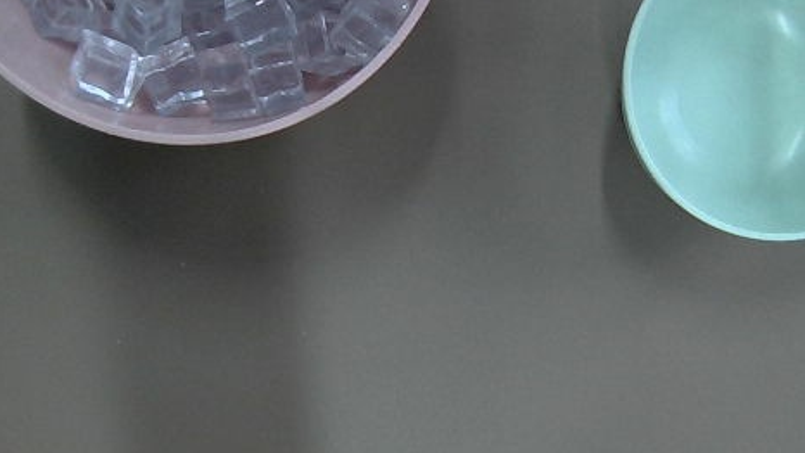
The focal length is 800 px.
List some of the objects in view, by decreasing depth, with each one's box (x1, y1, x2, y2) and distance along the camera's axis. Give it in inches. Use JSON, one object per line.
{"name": "clear ice cube", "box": [197, 43, 263, 121], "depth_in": 13.0}
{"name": "clear ice cube", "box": [245, 43, 306, 116], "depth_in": 12.9}
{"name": "clear ice cube", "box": [142, 36, 206, 116], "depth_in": 12.9}
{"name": "clear ice cube", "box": [295, 12, 361, 78], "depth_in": 12.8}
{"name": "clear ice cube", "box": [69, 31, 142, 111], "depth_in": 12.5}

